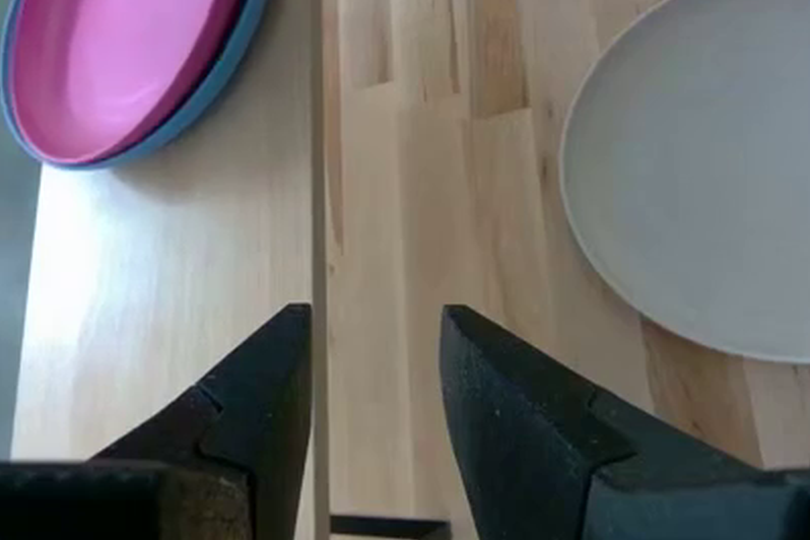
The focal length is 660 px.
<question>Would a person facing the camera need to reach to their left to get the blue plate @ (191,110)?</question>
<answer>no</answer>
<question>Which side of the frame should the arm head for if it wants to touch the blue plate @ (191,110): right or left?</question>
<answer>left</answer>
